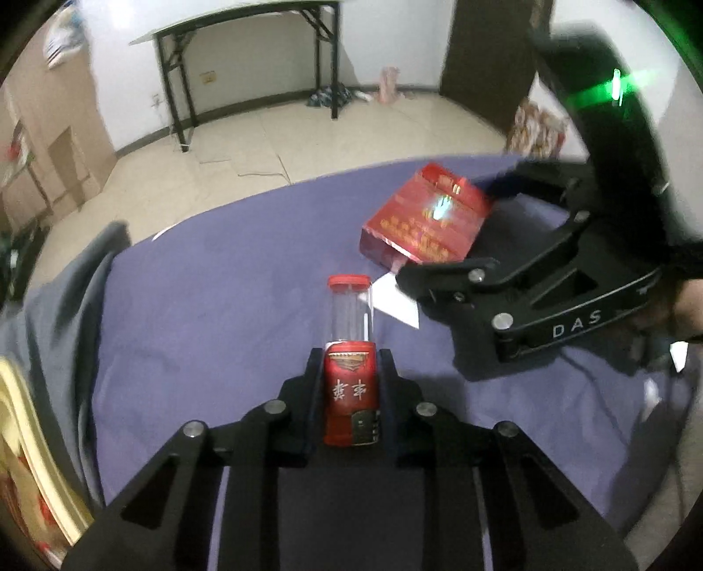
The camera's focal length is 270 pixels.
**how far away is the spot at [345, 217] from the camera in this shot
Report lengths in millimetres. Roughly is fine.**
180 millimetres

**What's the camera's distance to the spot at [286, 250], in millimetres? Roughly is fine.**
163 millimetres

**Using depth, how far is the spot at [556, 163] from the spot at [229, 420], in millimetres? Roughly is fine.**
245 millimetres

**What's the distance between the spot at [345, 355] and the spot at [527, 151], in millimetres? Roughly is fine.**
1266 millimetres

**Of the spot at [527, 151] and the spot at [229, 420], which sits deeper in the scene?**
the spot at [527, 151]

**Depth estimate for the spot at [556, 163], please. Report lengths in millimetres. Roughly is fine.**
126 millimetres

